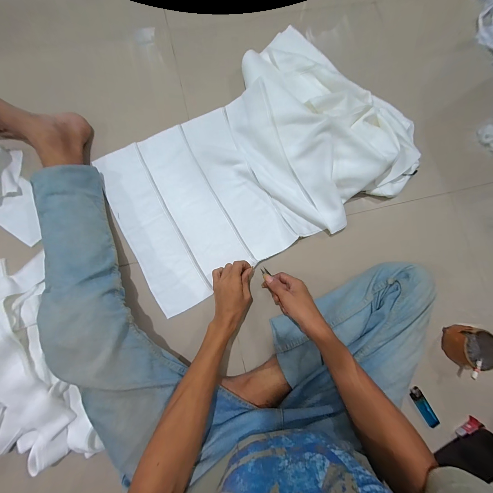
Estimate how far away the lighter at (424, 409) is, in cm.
46.1
